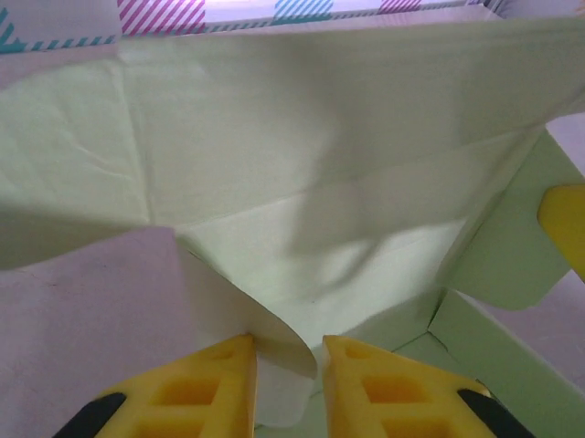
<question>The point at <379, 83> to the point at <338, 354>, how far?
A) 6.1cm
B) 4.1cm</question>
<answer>A</answer>
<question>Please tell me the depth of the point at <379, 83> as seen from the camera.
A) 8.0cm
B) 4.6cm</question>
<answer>A</answer>
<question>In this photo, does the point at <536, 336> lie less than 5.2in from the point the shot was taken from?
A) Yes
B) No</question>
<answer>B</answer>
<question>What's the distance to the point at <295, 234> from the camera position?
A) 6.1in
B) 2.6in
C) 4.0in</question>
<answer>C</answer>
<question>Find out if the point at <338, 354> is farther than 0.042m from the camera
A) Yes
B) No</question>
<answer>A</answer>
